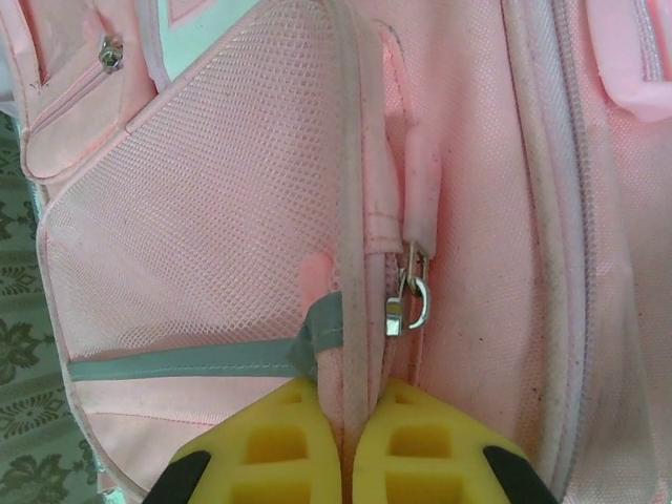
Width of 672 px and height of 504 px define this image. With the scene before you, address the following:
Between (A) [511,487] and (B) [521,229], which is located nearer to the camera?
(A) [511,487]

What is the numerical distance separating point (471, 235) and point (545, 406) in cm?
3.8

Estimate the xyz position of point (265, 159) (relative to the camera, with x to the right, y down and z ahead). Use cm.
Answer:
(-1.8, -2.2, 9.7)

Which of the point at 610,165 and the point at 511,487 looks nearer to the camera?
the point at 511,487

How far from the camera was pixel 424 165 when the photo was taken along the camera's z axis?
3.38 inches

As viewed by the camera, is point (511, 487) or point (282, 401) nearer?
point (511, 487)

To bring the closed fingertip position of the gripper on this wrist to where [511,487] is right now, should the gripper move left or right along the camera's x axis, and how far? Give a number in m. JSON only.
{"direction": "right", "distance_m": 0.021}

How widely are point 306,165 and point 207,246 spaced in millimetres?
43

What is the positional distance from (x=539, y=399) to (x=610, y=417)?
0.016 m

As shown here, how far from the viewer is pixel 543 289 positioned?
0.083m

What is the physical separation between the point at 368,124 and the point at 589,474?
8.8cm

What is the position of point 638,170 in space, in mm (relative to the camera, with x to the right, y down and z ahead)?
(63, -17, 85)

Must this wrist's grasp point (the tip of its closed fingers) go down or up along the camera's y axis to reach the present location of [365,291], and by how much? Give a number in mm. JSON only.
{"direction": "up", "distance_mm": 27}

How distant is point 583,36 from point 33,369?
21.18 inches

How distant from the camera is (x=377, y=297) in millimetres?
76

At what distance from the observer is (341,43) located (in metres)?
0.081

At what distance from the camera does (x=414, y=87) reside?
91 millimetres

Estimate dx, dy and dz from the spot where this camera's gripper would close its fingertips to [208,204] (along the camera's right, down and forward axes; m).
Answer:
(-0.038, -0.048, 0.018)

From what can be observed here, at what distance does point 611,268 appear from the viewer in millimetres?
83

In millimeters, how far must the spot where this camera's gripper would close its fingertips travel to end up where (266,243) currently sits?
42

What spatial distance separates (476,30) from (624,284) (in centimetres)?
6.1

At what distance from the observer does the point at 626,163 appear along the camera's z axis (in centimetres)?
8.5

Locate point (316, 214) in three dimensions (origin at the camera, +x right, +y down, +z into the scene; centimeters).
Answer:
(-0.5, -0.8, 8.8)

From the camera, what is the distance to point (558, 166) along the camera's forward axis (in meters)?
0.082

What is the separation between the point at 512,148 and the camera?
8.4 centimetres
